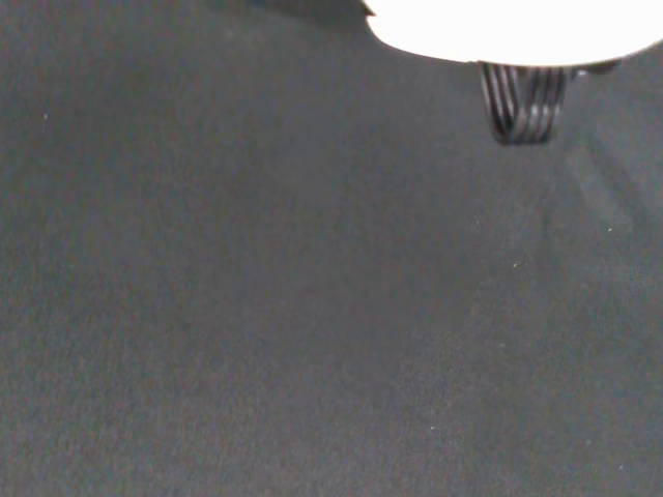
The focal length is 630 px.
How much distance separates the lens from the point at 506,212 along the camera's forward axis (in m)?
0.249

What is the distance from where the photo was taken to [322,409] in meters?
0.237

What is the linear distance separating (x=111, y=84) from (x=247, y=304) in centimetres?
10.0

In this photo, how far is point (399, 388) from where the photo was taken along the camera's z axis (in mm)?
239

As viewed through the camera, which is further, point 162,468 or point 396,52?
point 396,52

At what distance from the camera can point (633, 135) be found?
255 mm

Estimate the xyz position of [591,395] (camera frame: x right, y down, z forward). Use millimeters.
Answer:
(98, 56, 243)

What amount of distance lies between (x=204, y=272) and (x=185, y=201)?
0.028m

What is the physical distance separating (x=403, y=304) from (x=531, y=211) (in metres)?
0.063

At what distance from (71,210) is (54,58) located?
60mm

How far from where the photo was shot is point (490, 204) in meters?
0.249

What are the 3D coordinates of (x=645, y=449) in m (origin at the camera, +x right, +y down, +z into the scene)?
(0.118, 0.076, 0.242)

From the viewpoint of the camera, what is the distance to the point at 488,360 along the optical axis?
242 millimetres

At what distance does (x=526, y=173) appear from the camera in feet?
0.823

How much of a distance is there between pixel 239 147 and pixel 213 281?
5.3 centimetres

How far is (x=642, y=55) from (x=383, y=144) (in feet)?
0.367

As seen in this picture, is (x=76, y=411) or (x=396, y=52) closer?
(x=76, y=411)

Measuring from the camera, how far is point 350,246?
244 millimetres

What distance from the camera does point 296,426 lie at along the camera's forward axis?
0.773 feet

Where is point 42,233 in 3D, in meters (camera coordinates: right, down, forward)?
(-0.109, -0.006, 0.238)

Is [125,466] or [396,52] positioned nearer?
[125,466]
